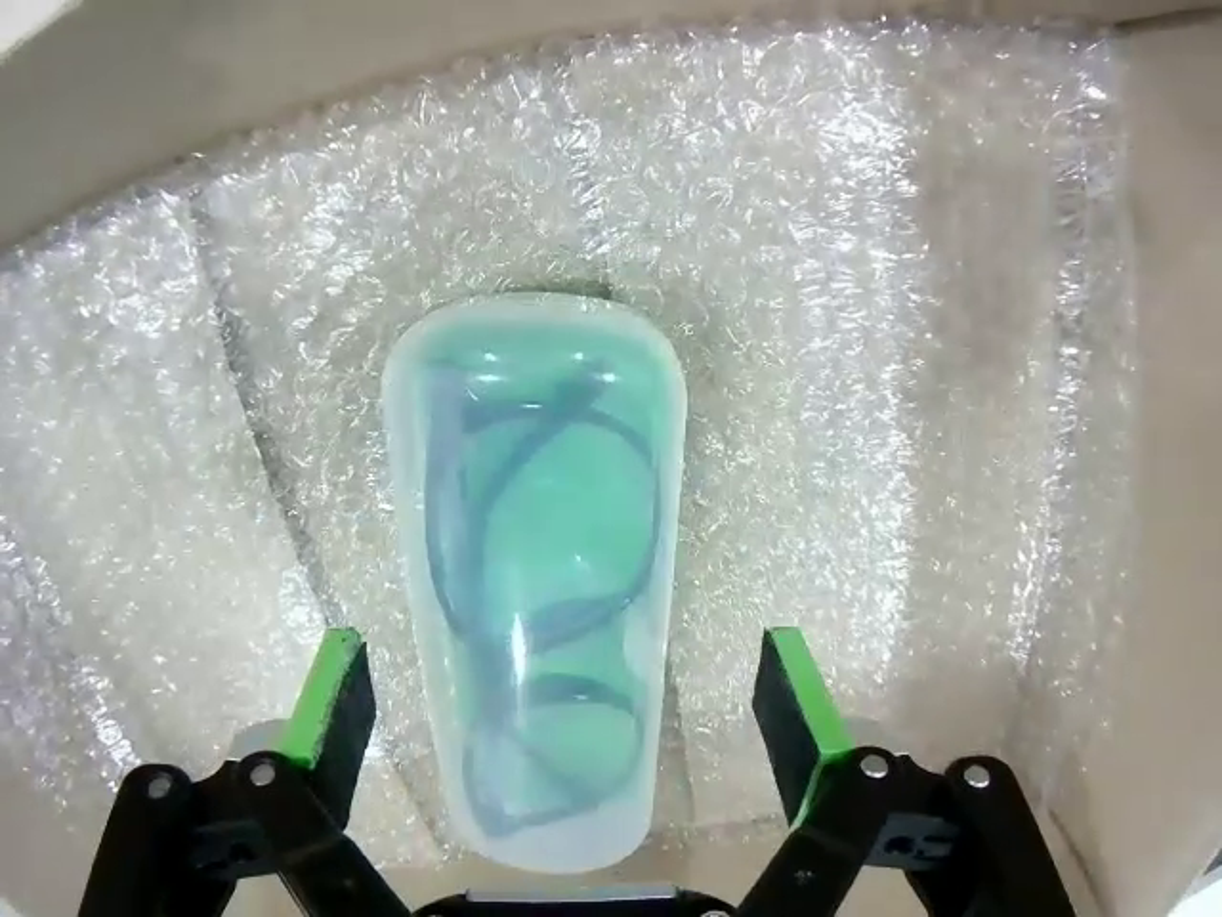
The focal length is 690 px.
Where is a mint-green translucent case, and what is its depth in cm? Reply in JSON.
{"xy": [537, 575], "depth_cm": 15.2}
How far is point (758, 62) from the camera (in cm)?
12.5
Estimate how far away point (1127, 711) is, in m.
0.15
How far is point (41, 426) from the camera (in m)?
0.15
